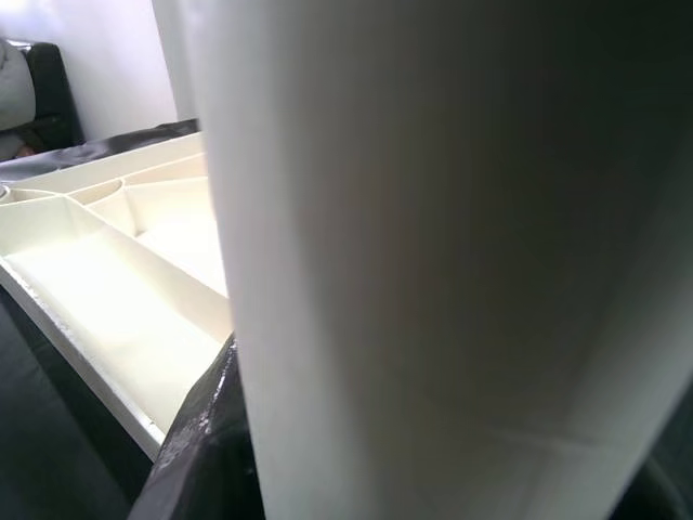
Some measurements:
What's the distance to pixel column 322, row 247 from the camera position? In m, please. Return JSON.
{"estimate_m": 0.064}

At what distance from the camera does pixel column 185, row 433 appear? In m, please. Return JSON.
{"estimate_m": 0.071}

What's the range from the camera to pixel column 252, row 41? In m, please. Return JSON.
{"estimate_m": 0.087}

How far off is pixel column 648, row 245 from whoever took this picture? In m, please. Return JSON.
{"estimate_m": 0.061}

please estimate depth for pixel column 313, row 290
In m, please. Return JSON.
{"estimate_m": 0.070}

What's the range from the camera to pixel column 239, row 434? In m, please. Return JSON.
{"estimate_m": 0.070}

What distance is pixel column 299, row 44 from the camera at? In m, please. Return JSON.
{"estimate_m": 0.064}

